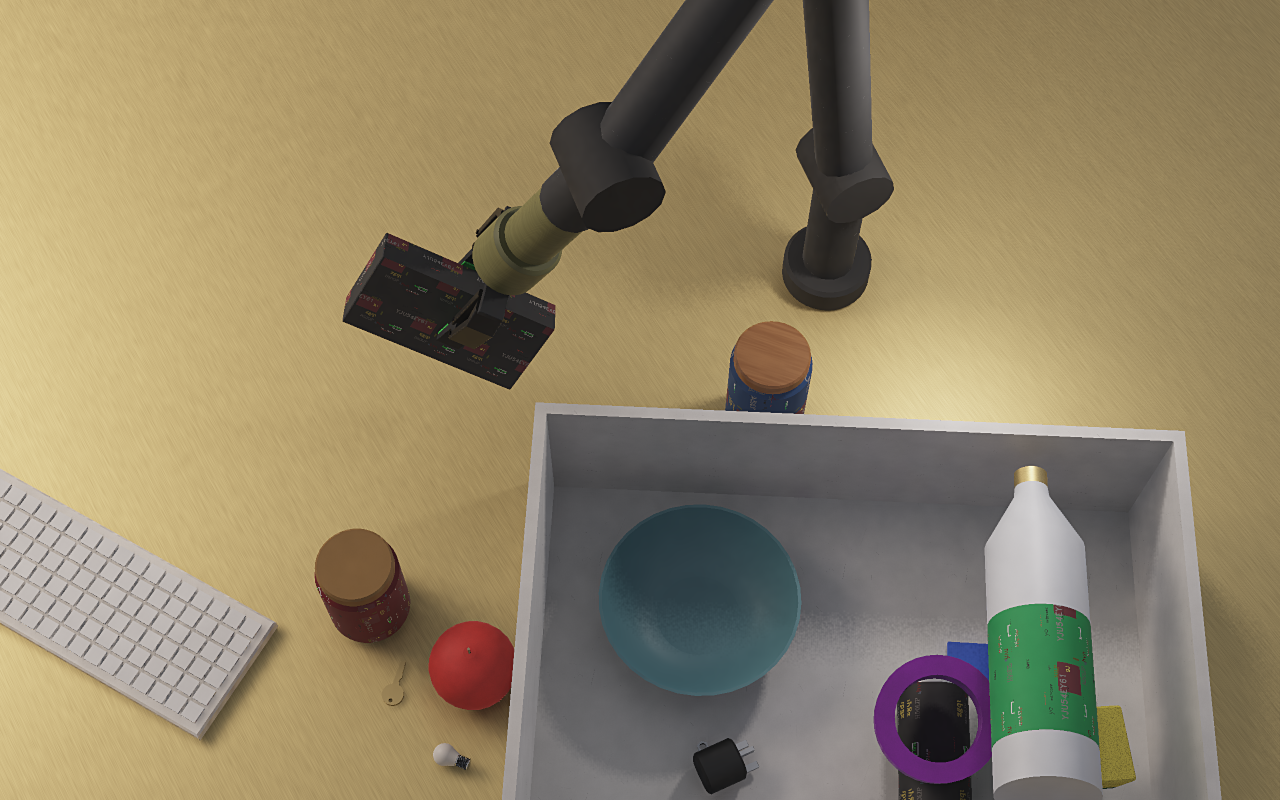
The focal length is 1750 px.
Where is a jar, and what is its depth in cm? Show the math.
Position in the image: (362, 585)
Endpoints: (322, 598), (401, 572)
Size in the image = sqrt((401 - 322)^2 + (598 - 572)^2) = 83 px
True size: about 7.5 cm
Depth = focal length * true size / size in the image = 1750 * 7.5 / 83 = 158.1 cm
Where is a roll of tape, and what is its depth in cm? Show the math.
Position in the image: (897, 747)
Endpoints: (929, 655), (934, 783)
Size in the image = sqrt((934 - 929)^2 + (783 - 655)^2) = 128 px
True size: about 11.0 cm
Depth = focal length * true size / size in the image = 1750 * 11.0 / 128 = 150.4 cm
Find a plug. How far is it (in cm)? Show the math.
Position in the image: (723, 764)
Endpoints: (699, 775), (753, 750)
Size in the image = sqrt((753 - 699)^2 + (775 - 750)^2) = 60 px
True size: about 5.7 cm
Depth = focal length * true size / size in the image = 1750 * 5.7 / 60 = 166.2 cm
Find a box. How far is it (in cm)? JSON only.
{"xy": [429, 300], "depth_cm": 164.5}
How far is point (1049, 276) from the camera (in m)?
1.887
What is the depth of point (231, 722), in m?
1.666
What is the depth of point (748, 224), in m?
1.917
